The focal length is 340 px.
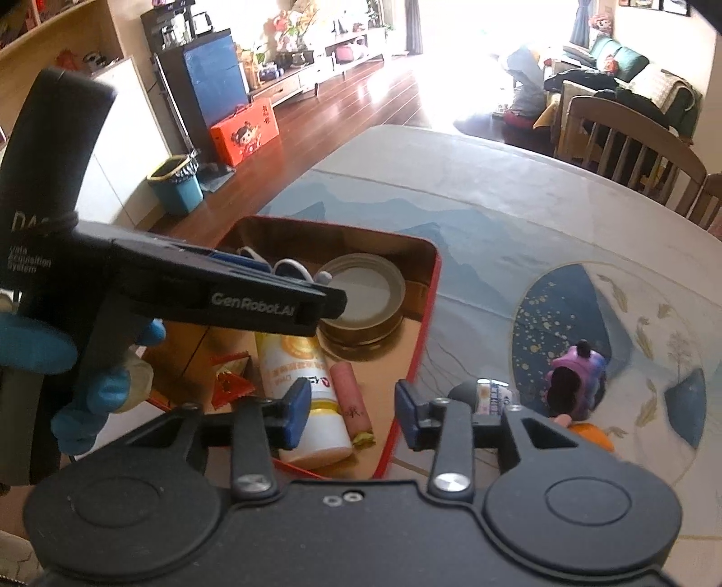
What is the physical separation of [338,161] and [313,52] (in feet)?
9.177

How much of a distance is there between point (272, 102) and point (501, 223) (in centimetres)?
246.9

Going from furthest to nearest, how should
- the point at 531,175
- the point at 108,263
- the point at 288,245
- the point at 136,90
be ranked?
the point at 136,90, the point at 531,175, the point at 288,245, the point at 108,263

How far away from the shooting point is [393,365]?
10.06 inches

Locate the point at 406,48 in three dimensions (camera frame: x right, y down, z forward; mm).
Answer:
(701, -3506, 3488)

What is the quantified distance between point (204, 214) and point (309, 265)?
1.645m

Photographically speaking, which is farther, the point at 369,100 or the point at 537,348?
the point at 369,100

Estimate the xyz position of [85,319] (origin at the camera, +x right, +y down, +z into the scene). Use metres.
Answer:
(-0.100, 0.004, 0.095)

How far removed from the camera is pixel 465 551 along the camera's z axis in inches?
1.56

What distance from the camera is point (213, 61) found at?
4.954 feet

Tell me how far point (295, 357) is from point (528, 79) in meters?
2.385

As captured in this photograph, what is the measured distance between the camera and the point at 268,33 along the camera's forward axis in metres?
2.111

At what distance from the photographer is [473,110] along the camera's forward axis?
7.622 feet

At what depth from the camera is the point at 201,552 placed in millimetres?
37

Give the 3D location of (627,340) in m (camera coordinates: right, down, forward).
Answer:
(0.257, 0.030, 0.238)

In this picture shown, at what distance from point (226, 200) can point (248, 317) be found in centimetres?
185.7

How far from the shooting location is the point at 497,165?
0.408m

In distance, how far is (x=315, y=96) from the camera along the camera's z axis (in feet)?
8.693

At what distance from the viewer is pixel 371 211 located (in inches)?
14.48

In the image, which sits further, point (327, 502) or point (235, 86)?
point (235, 86)

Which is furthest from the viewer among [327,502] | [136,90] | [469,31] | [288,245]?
[469,31]

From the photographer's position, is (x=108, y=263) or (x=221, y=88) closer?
(x=108, y=263)

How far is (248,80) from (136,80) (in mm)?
975
